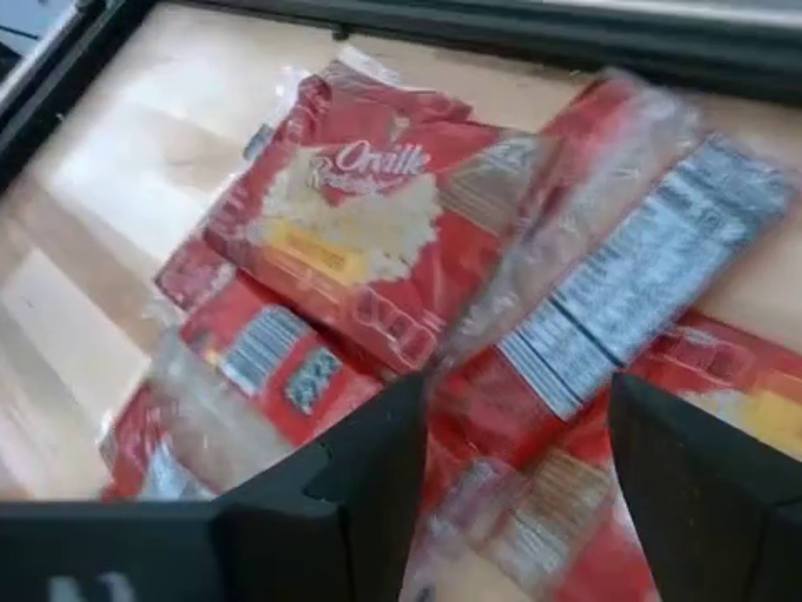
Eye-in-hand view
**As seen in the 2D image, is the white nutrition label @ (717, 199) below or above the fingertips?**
above

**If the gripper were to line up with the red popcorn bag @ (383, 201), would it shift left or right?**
left

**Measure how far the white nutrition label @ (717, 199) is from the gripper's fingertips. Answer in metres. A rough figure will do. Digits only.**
0.12

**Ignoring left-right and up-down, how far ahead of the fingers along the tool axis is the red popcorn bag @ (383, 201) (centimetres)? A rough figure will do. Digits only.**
13

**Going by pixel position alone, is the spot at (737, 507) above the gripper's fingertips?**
no

